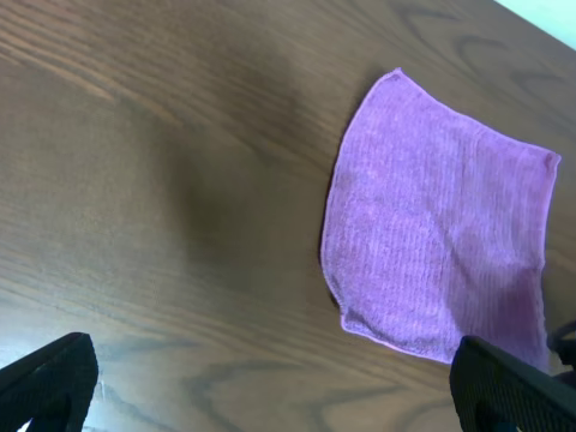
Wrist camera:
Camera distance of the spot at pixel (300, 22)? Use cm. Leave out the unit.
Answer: 42.5
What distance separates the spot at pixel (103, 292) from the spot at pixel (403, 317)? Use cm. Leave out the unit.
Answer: 28.9
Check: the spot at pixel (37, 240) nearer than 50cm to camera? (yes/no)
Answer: Yes
